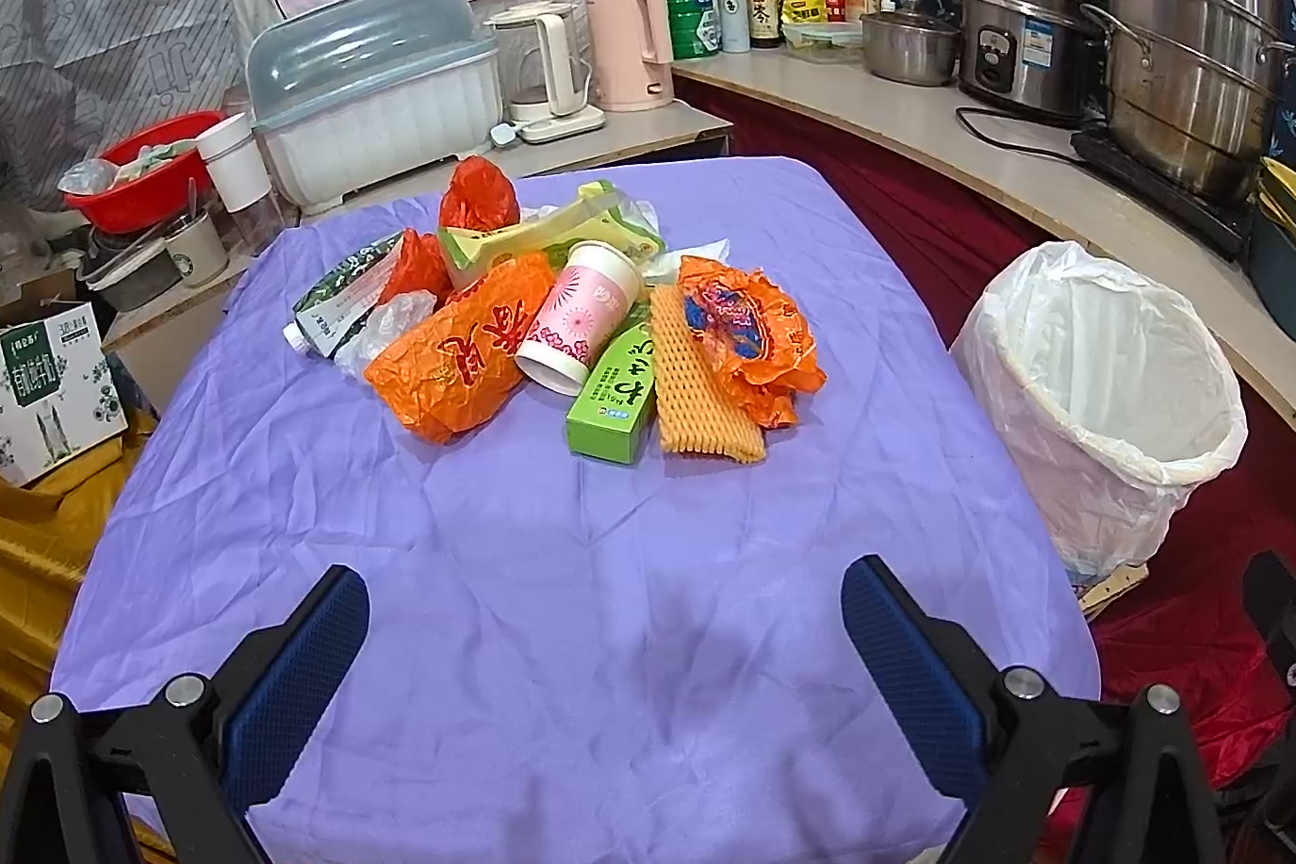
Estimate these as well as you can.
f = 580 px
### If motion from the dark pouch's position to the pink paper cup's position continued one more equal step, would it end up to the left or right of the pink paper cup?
Right

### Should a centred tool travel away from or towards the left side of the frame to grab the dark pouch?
Towards

